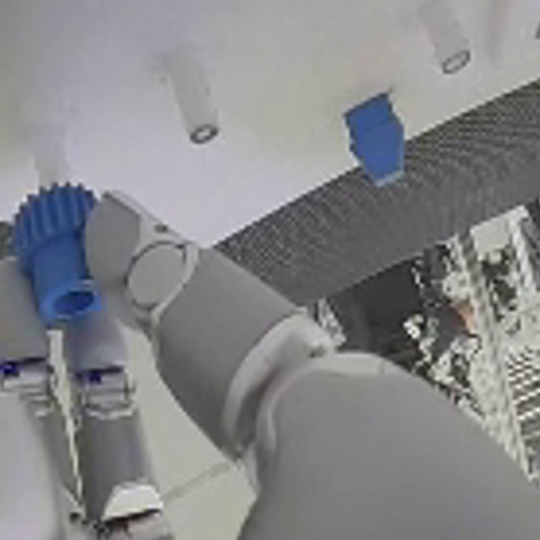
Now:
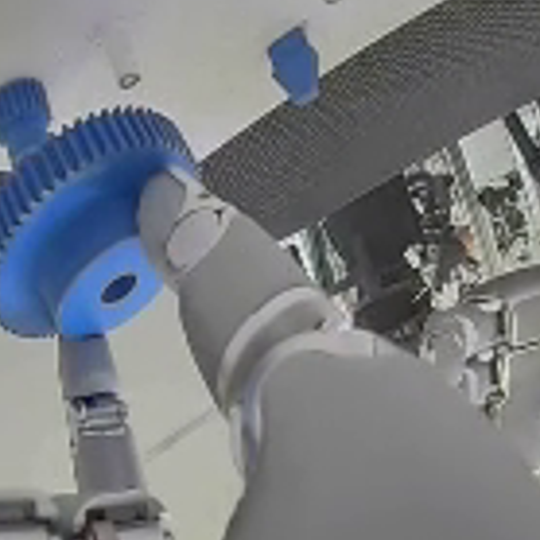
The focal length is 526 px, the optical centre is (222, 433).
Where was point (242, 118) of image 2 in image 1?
[295, 188]
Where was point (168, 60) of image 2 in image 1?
[251, 114]
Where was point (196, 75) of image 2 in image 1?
[265, 134]
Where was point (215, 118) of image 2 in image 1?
[272, 185]
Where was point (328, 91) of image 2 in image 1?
[387, 166]
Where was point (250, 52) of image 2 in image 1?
[326, 116]
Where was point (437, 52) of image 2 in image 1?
[501, 135]
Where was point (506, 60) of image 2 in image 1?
out of view
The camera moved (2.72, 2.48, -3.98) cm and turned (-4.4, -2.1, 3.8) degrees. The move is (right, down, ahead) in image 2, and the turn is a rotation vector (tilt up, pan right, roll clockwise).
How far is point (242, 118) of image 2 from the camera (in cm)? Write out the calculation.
In image 1: (295, 188)
Lens distortion: too large to triangulate
Estimated depth ≈ 26.8 cm
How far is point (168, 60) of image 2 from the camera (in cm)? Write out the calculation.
In image 1: (251, 114)
Lens distortion: too large to triangulate
Estimated depth ≈ 18.8 cm
